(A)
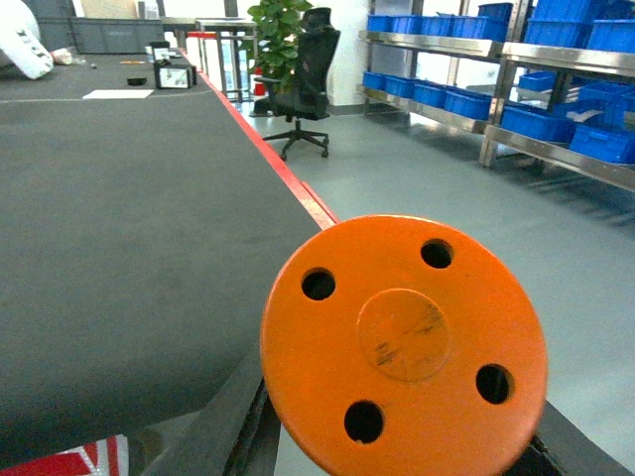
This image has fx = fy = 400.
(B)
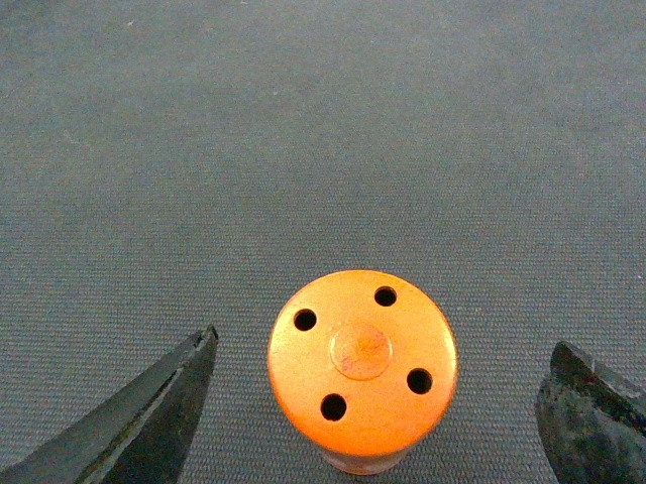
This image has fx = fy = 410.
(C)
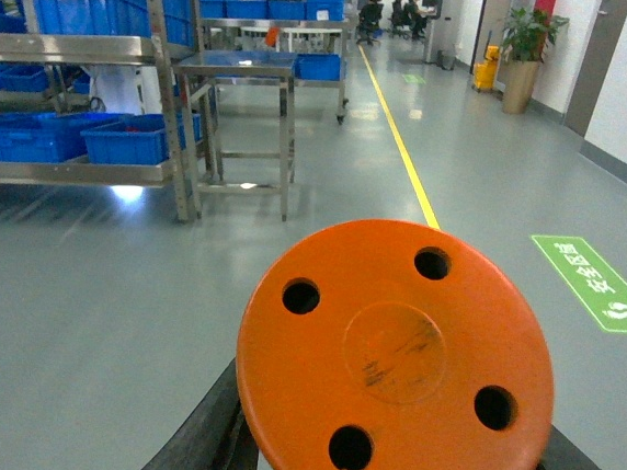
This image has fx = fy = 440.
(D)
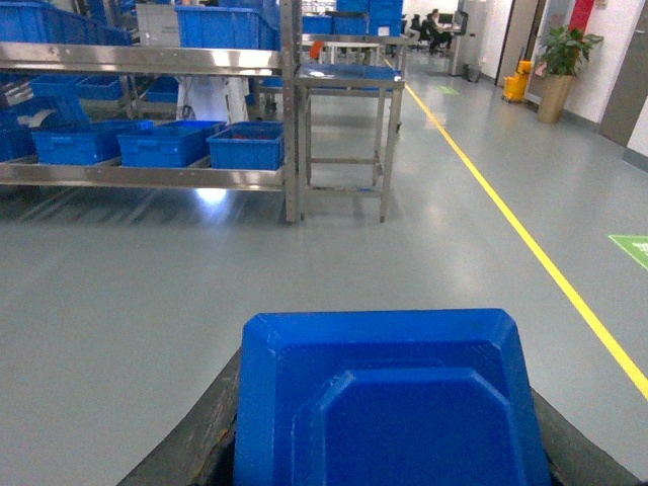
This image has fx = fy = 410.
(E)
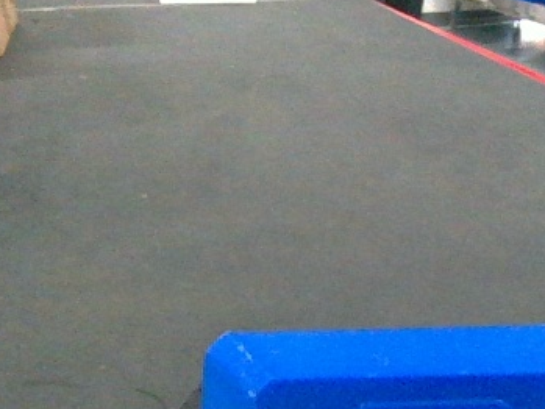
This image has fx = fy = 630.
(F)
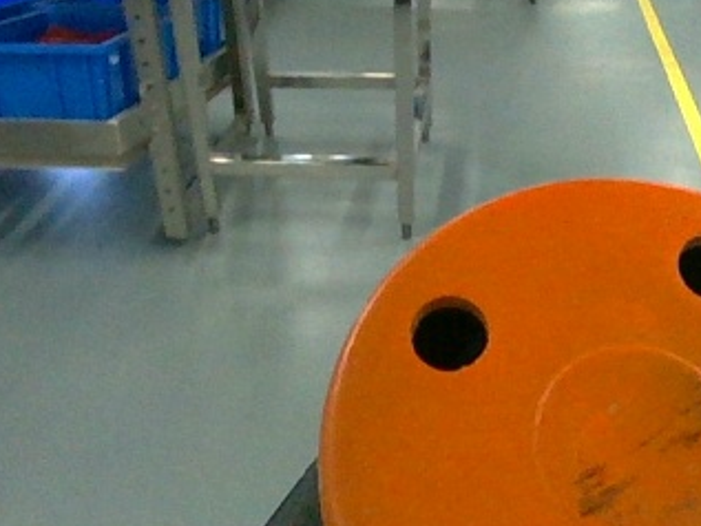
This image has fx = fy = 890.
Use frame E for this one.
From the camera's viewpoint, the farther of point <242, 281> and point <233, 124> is point <233, 124>.
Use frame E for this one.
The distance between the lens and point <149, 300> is 475 millimeters.
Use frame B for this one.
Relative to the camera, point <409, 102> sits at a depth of 279 millimeters.
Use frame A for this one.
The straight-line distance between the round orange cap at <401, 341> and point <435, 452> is 17 millimeters.
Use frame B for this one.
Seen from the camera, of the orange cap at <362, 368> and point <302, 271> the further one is point <302, 271>.
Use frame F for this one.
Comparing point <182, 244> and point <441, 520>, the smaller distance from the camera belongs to point <441, 520>.
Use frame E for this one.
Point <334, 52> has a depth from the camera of 1084 millimeters.
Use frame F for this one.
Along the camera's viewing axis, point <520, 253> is 67 millimeters out.
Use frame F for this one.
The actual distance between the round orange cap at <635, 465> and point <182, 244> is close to 2098 millimeters.
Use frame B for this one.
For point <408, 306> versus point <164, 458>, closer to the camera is point <164, 458>.
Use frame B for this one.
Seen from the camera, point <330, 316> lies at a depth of 100 millimeters.
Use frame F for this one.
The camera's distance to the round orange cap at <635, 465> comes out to 63 millimeters.
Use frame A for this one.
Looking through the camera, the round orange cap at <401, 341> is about 64 millimeters away.
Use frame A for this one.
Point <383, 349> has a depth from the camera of 64 millimeters.
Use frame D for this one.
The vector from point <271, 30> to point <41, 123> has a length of 1422 millimeters.
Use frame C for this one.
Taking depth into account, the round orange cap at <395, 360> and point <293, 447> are 19 millimeters apart.
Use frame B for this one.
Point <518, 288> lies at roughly 192 millimeters from the camera.
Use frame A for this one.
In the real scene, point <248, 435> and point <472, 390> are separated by 38 millimeters, point to point.
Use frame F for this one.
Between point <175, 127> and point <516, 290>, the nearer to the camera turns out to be point <516, 290>.
